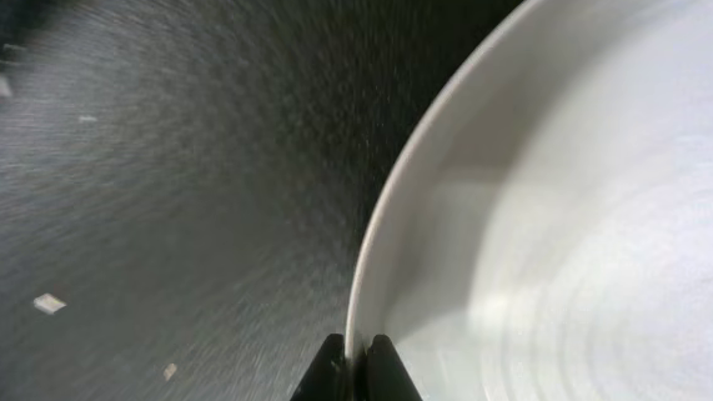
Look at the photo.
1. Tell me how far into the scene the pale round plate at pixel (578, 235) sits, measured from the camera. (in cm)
10.6
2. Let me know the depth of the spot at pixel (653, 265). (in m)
0.105
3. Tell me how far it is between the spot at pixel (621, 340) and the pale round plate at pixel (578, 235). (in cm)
3.1
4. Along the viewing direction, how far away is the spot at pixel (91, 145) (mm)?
116
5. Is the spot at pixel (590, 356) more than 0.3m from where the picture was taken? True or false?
False.
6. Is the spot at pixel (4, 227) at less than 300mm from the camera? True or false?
True.
